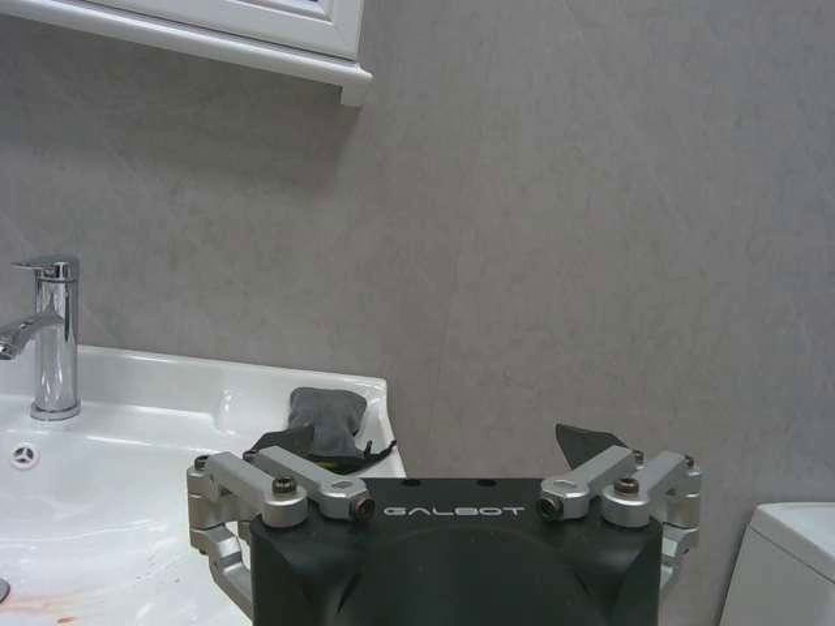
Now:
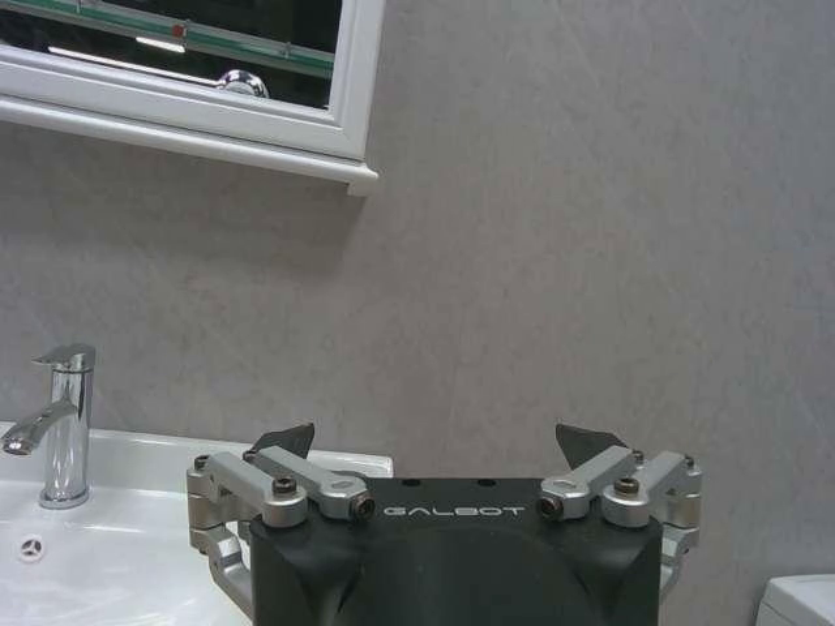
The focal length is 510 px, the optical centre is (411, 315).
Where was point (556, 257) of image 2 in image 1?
[559, 176]
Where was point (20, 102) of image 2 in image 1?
out of view
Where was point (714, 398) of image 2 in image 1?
[715, 327]
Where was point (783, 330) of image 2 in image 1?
[790, 259]
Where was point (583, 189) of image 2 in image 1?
[590, 104]
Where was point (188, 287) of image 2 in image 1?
[175, 200]
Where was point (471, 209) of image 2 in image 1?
[471, 123]
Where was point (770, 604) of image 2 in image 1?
[757, 529]
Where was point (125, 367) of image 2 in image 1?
[113, 283]
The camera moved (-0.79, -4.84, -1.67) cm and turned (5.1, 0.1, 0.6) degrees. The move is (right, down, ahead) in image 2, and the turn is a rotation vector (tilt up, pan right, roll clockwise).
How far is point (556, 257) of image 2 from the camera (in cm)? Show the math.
In image 1: (559, 176)
Lens distortion: small
With the camera's turn undone = (559, 176) rotated by (-5.1, -0.1, -0.6) degrees = (554, 222)
Shift in y = 222 − 257 = -35 px
Pixels from centre = 222 − 315 = -93 px
Depth = (focal length × move down − pixels from centre × move ahead) / shift = (510 × (-4.84) − (-93) × (-1.67)) / (-35) = (-2468.4 − 155.31) / (-35) = -2623.71 / (-35) = 75.0 cm
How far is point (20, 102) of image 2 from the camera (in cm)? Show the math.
In image 1: out of view, so can't triangulate
Depth ≈ 53.1 cm
